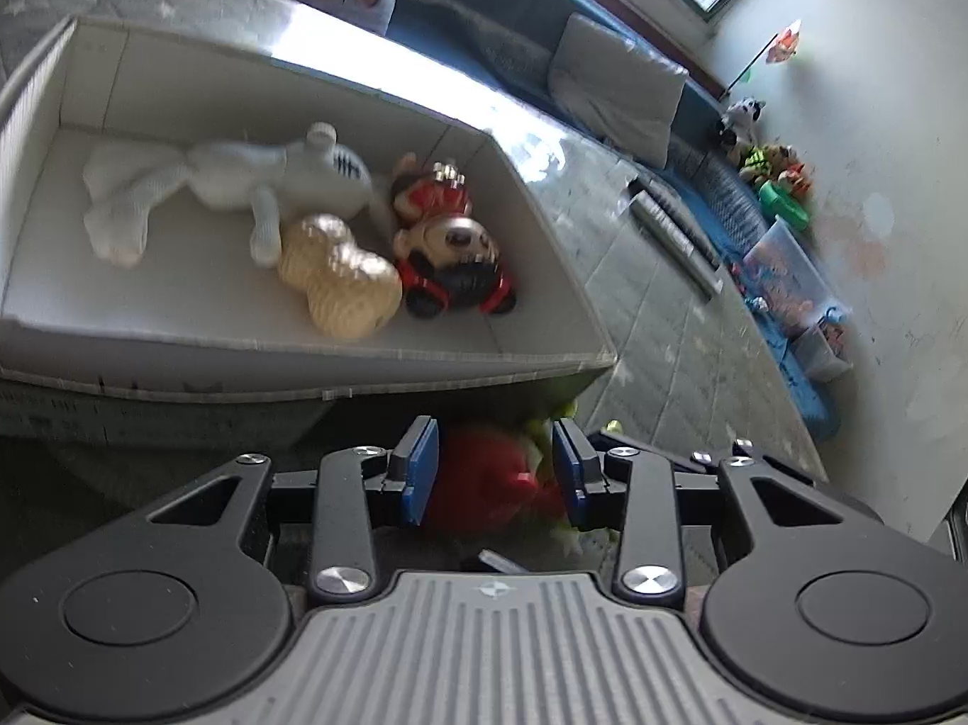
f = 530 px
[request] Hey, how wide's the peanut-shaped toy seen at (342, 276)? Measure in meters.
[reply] about 0.037 m
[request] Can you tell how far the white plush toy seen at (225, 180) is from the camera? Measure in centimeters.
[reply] about 21.8 cm
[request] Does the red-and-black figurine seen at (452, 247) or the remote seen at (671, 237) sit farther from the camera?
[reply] the remote
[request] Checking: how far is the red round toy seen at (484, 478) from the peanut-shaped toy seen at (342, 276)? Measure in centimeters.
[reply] about 10.6 cm
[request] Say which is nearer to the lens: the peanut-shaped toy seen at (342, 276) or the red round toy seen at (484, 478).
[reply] the red round toy
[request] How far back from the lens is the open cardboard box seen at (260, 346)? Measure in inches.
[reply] about 5.6 in
